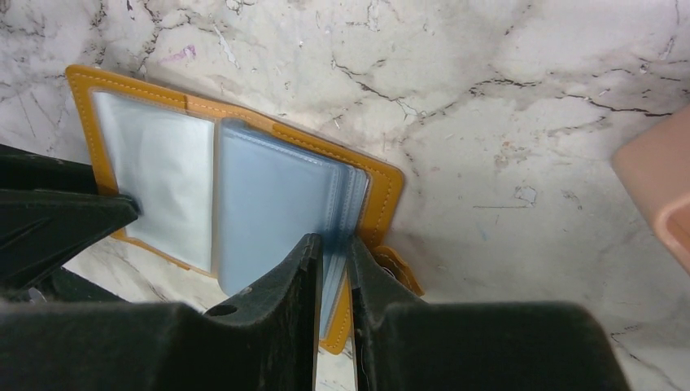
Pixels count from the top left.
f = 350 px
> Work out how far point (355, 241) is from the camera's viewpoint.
13 centimeters
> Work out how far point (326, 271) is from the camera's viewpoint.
16 centimeters
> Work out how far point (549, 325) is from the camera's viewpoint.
3 centimeters
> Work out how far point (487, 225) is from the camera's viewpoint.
13 centimeters
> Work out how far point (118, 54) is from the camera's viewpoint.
17 centimeters
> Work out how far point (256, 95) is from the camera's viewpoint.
15 centimeters
